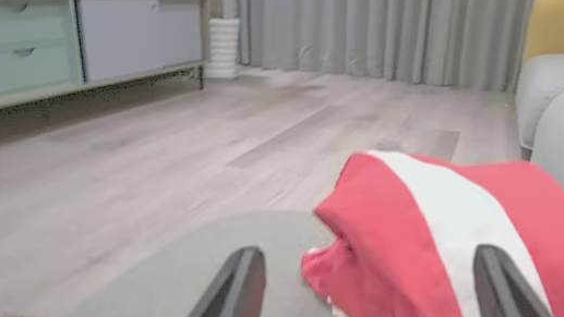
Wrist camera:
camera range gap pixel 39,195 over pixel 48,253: 0.32 m.
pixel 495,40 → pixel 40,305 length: 3.17 m.
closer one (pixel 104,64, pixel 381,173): Pixel 381,173.
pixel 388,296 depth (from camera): 0.24 m.
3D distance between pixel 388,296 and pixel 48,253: 1.15 m.
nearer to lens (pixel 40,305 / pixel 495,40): Pixel 40,305.
